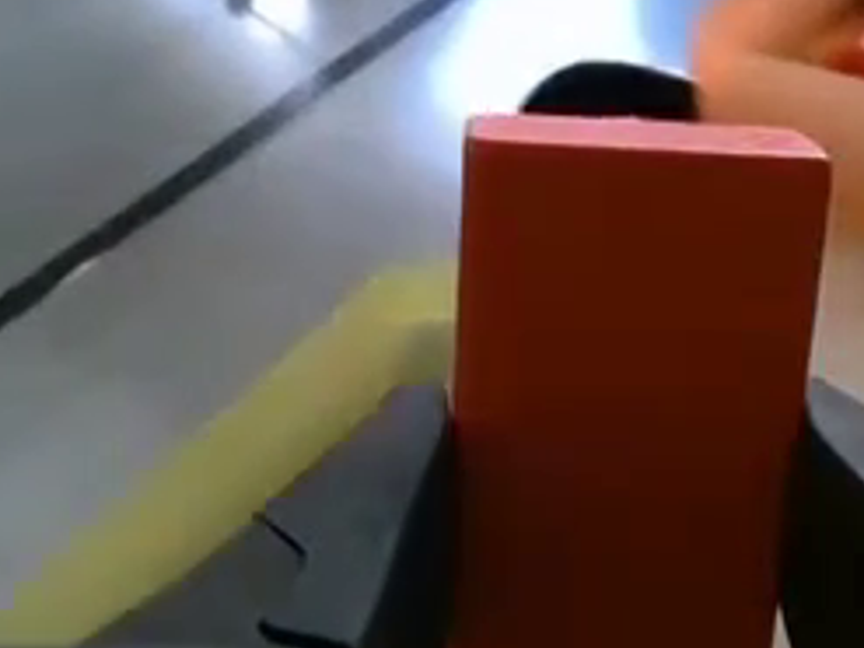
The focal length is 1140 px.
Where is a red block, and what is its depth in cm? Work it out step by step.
Position in the image: (634, 443)
Edge pixels: (457, 440), (788, 468)
Apparent span = √((788 − 457)² + (468 − 440)²) = 332 px
Actual span ≈ 2.7 cm
Distance from the camera = focal length × actual span ÷ apparent span = 1140 × 2.7 ÷ 332 = 9.3 cm
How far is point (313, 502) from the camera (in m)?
0.078
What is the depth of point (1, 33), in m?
2.559
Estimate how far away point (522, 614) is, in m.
0.097
